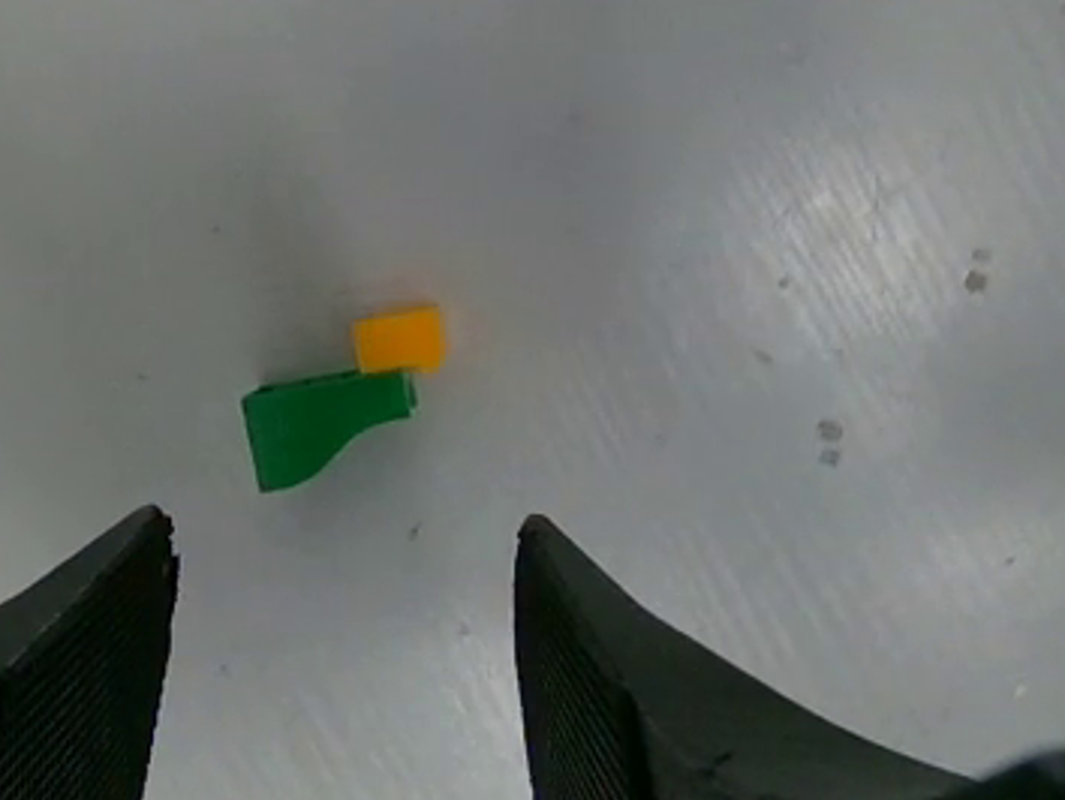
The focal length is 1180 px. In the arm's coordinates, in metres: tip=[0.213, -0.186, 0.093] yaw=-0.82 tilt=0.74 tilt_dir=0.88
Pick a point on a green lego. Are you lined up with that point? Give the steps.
Green lego: pixel (317, 425)
Going straight down, the gripper lands at: (413, 420)
Offset right in the picture ≈ -0.017 m
Offset up in the picture ≈ 0.001 m
Picture right, in the arm's axes = (cos(yaw), sin(yaw)) = (cos(-0.82), sin(-0.82)) = (0.682, -0.731)
Picture up, in the arm's axes = (-sin(yaw), cos(yaw)) = (0.731, 0.682)
Move = offset right × picture right + offset up × picture up = -0.017 × (0.682, -0.731) + 0.001 × (0.731, 0.682) = (-0.011, 0.013) m
New position = tip + move = (0.213, -0.186) + (-0.011, 0.013) = (0.202, -0.173) m
Distance to move = √((-0.011)² + 0.013²) = 0.017 m
Lined up (within 0.02 m)? 0.017 < 0.02, so yes
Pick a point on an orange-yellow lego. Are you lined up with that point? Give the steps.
Orange-yellow lego: pixel (398, 332)
Going straight down, the gripper lands at: (413, 420)
Offset right in the picture ≈ -0.001 m
Offset up in the picture ≈ 0.019 m
Picture right, in the arm's axes = (cos(yaw), sin(yaw)) = (cos(-0.82), sin(-0.82)) = (0.682, -0.731)
Picture up, in the arm's axes = (-sin(yaw), cos(yaw)) = (0.731, 0.682)
Move = offset right × picture right + offset up × picture up = -0.001 × (0.682, -0.731) + 0.019 × (0.731, 0.682) = (0.013, 0.014) m
New position = tip + move = (0.213, -0.186) + (0.013, 0.014) = (0.226, -0.172) m
Distance to move = √(0.013² + 0.014²) = 0.019 m
Lined up (within 0.02 m)? 0.019 < 0.02, so yes
